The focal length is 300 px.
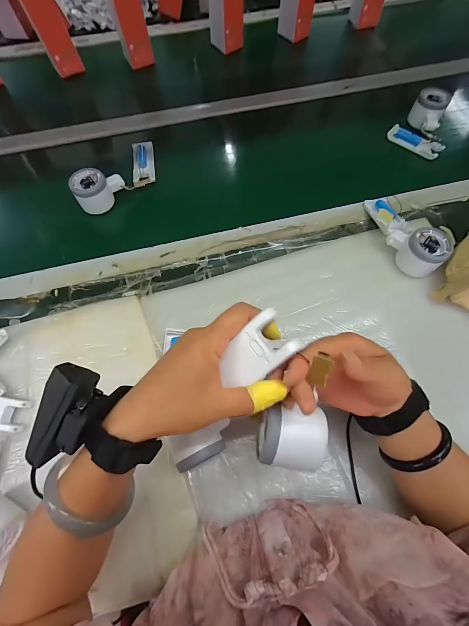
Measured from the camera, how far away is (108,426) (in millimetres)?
215

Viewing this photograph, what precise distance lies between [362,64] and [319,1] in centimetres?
20.0

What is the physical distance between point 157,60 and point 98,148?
0.28 metres

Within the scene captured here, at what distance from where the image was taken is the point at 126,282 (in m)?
0.47

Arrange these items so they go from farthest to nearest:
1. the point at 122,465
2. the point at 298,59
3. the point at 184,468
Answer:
the point at 298,59 > the point at 184,468 > the point at 122,465

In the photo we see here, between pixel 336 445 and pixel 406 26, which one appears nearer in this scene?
pixel 336 445

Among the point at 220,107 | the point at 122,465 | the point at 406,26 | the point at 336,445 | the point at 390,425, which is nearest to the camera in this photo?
the point at 122,465

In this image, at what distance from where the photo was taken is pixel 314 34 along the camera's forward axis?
2.672ft

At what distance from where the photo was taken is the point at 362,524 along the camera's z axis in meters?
0.27

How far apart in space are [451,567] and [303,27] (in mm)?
1016

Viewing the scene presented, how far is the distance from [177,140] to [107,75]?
0.36 metres

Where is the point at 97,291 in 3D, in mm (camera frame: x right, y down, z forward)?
(-212, -33, 459)

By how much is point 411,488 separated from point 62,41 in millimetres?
1010

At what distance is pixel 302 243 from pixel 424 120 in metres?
0.38

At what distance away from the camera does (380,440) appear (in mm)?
314

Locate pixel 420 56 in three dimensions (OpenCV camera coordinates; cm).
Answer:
(63.5, -87.8, 101.1)

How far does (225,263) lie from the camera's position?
480mm

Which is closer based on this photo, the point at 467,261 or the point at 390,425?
the point at 390,425

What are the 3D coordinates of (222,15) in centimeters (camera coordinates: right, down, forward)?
(-2.7, -67.0, 66.6)

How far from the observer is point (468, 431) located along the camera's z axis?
0.39 meters

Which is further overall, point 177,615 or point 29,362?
point 29,362

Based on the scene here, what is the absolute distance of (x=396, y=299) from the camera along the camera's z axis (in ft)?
1.45

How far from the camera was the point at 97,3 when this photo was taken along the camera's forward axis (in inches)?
29.78
